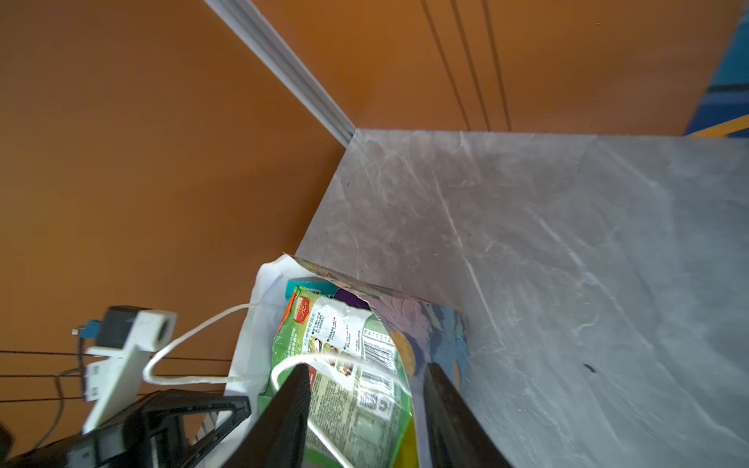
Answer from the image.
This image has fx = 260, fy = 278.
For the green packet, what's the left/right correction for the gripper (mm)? 6 mm to the left
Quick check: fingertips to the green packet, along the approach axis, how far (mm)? about 70 mm
